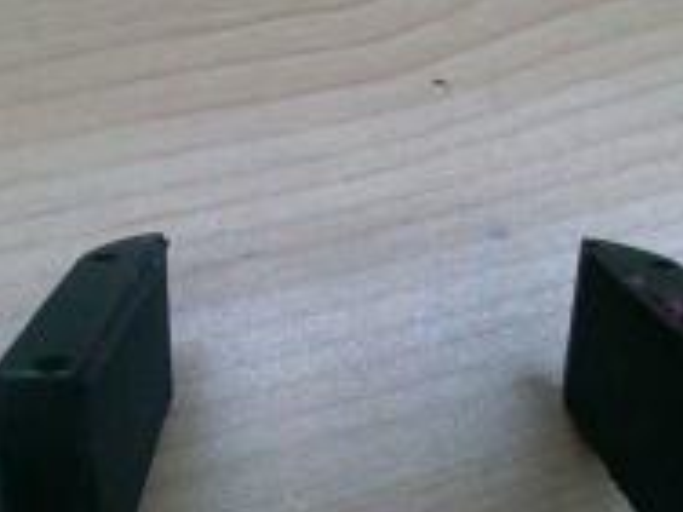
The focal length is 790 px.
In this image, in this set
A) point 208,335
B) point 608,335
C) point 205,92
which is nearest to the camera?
point 608,335

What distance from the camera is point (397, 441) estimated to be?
0.105 meters

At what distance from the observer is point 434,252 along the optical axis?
4.74 inches

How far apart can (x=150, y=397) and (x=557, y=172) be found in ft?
0.252

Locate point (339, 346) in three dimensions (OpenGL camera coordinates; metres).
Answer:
(0.000, -0.013, -0.111)

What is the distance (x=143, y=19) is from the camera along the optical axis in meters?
0.142

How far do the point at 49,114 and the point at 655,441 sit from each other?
104 millimetres

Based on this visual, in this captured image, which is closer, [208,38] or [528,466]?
[528,466]

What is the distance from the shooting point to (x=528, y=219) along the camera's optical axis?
0.407ft

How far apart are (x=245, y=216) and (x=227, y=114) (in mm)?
21

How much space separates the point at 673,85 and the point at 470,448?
0.077 meters

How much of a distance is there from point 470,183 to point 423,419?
4.0 cm

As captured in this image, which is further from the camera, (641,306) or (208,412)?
(208,412)

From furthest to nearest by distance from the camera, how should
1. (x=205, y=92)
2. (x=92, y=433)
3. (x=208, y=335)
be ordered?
(x=205, y=92) > (x=208, y=335) > (x=92, y=433)

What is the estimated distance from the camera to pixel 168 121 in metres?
0.130

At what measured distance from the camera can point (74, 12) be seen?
0.142 metres

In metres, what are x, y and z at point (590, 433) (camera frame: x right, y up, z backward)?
(0.031, -0.023, -0.102)

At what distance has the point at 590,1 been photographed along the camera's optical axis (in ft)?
0.492

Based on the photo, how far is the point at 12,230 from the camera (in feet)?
0.386

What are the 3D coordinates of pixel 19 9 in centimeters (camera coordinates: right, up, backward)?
(-5.9, 4.6, -14.2)

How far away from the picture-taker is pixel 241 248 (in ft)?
0.389

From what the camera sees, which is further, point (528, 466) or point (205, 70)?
point (205, 70)
